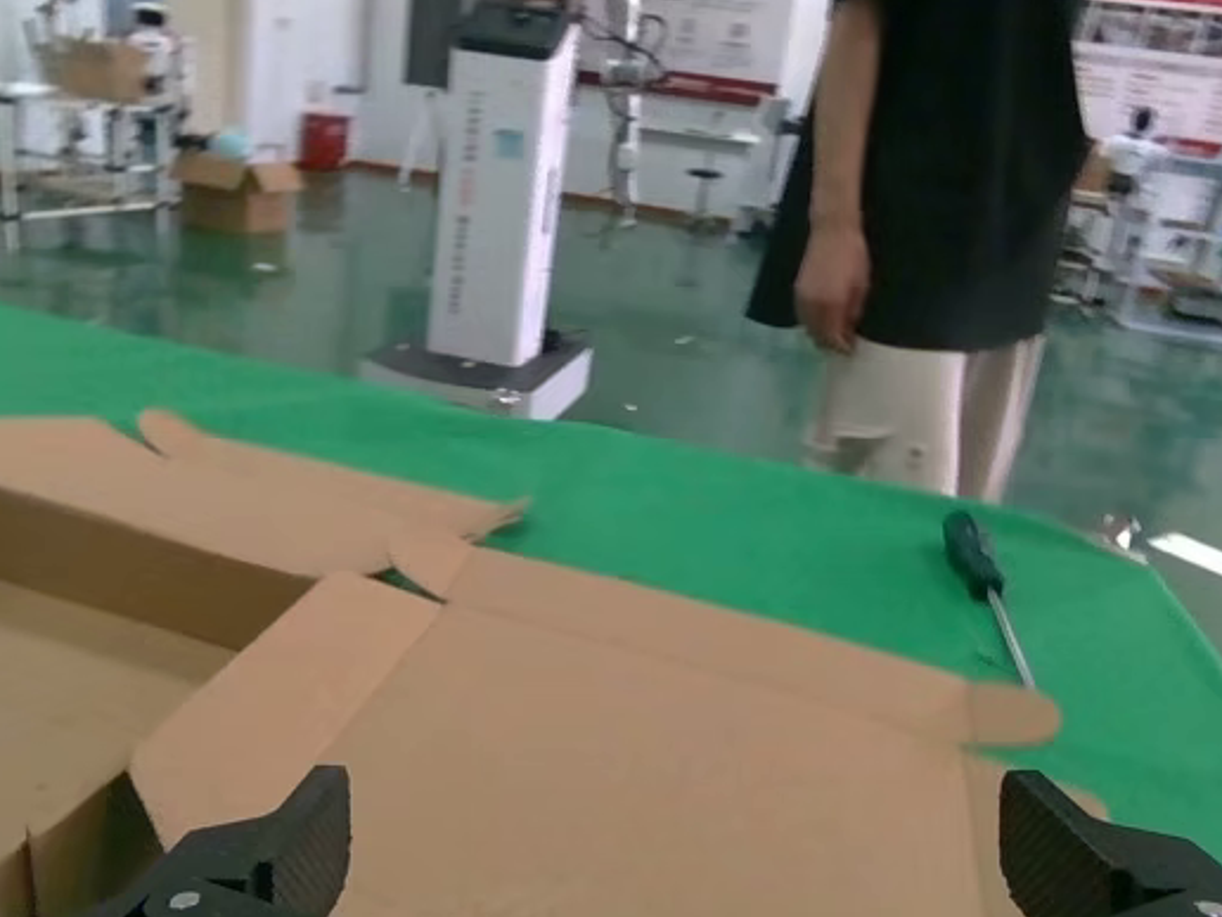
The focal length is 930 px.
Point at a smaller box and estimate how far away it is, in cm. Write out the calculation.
Position in the image: (233, 197)
Endpoints: (183, 188), (291, 202)
Size in pixels = sqrt((291 - 183)^2 + (202 - 188)^2) = 109 px
Real size ≈ 58.8 cm
Distance = focal length * real size / size in pixels = 930 * 58.8 / 109 = 501.7 cm
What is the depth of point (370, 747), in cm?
33.1
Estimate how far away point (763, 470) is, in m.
0.77
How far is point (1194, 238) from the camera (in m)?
5.68
